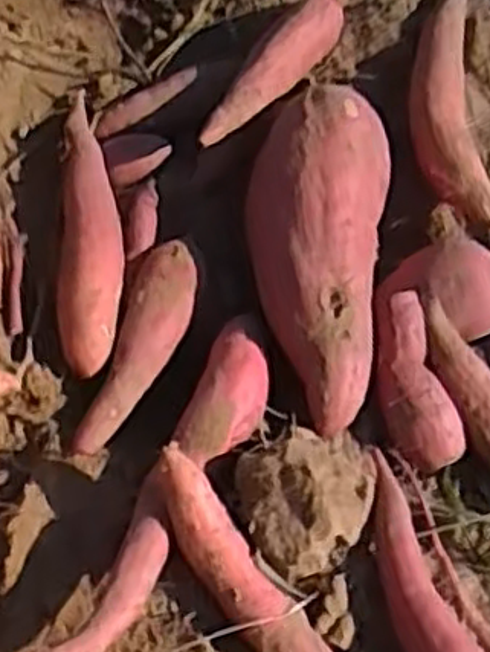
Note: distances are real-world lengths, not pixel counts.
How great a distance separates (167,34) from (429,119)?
10.68 inches

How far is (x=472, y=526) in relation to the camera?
0.65 metres

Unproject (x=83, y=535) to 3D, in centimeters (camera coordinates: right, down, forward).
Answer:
(-10.4, 13.4, 62.3)

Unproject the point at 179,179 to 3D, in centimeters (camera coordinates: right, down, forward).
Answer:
(-5.2, -11.6, 77.7)

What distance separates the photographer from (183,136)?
0.79 m

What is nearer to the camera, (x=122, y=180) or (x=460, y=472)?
(x=460, y=472)

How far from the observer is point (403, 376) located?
66.9 centimetres

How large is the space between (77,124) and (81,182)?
6.4cm

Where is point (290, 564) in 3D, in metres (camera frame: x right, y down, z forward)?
(0.027, 0.141, 0.588)

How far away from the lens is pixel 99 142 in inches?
30.78

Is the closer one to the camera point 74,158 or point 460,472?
point 460,472

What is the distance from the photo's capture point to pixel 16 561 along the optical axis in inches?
23.23

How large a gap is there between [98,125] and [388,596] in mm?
427

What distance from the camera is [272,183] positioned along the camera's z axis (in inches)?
28.23

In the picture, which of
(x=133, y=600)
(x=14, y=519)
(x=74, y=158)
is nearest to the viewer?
(x=133, y=600)

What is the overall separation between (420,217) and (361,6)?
202 mm

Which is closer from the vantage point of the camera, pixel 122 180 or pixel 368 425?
pixel 368 425

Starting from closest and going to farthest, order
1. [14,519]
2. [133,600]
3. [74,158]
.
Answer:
[133,600], [14,519], [74,158]

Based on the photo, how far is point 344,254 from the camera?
0.68 m

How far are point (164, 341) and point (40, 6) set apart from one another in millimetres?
415

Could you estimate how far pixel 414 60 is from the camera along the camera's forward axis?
810 millimetres

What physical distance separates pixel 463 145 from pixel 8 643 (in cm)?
47.1

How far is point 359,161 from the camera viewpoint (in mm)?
700
